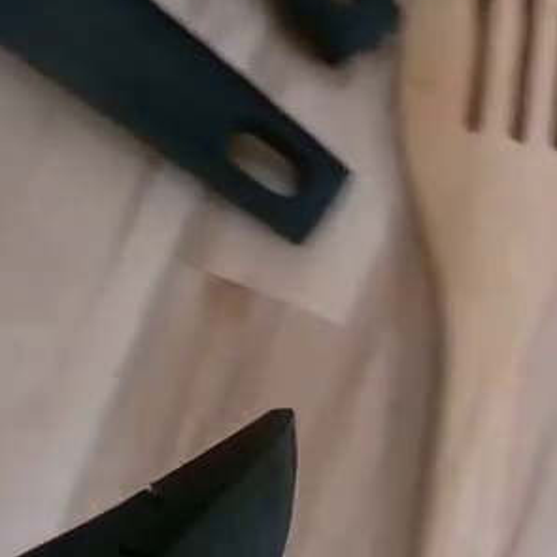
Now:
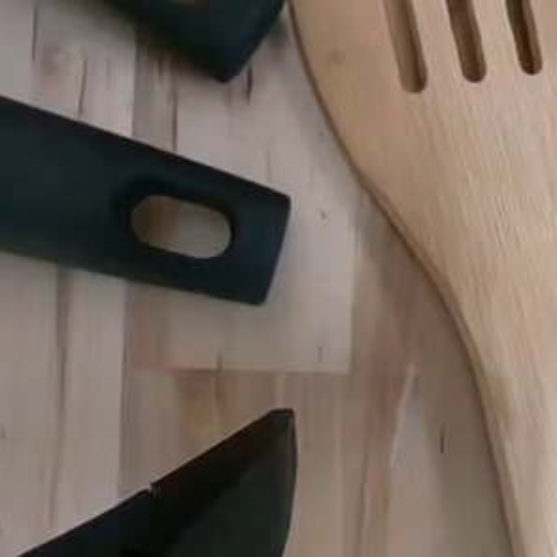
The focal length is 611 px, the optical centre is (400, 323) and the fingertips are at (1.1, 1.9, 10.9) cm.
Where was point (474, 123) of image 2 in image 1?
[505, 172]
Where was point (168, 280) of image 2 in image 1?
[240, 199]
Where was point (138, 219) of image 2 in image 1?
[232, 145]
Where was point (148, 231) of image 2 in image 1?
[236, 156]
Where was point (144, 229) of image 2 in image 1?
[234, 153]
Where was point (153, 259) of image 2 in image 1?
[237, 179]
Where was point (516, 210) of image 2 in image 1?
[515, 248]
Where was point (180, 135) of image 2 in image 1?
[284, 96]
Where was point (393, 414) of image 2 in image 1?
[365, 368]
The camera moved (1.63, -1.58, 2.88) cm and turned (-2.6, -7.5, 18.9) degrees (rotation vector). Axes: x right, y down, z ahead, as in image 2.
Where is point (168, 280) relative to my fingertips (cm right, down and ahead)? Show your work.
Same point in image 1: (240, 199)
Lens distortion: small
With the camera's turn undone = (240, 199) rotated by (2.6, 7.5, -18.9) degrees = (286, 219)
Shift in x = 286 - 168 = 118 px
Pixels from centre = 286 - 400 = -114 px
Depth = (focal length × move right - pixels from centre × move ahead) / shift = (611 × 1.63 - (-114) × 2.88) / 118 = (995.93 - (-328.32)) / 118 = 1324.25 / 118 = 11.2 cm
Right of the camera = (x - centre x) × depth / focal length = (168 - 400) × 11.2 / 611 = -4.3 cm
Down from the camera = (y - centre y) × depth / focal length = (280 - 323) × 11.2 / 611 = -0.8 cm
From the fingertips = (right, down, depth) - fingertips = (-4.3, -0.8, 11.2) - (1.1, 1.9, 10.9) = (-5.4, -2.7, 0.3) cm
Would the fingertips close on that exact spot? no
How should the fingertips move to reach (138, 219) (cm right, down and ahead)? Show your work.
Same point in image 1: (232, 145)
Lens distortion: small
With the camera's turn undone = (232, 145) rotated by (2.6, 7.5, -18.9) degrees = (261, 172)
Shift in x = 261 - 138 = 123 px
Pixels from centre = 261 - 400 = -139 px
Depth = (focal length × move right - pixels from centre × move ahead) / shift = (611 × 1.63 - (-139) × 2.88) / 123 = (995.93 - (-400.32)) / 123 = 1396.25 / 123 = 11.4 cm
Right of the camera = (x - centre x) × depth / focal length = (138 - 400) × 11.4 / 611 = -4.9 cm
Down from the camera = (y - centre y) × depth / focal length = (219 - 323) × 11.4 / 611 = -1.9 cm
From the fingertips = (right, down, depth) - fingertips = (-4.9, -1.9, 11.4) - (1.1, 1.9, 10.9) = (-6.0, -3.8, 0.5) cm
Would the fingertips close on that exact spot? no
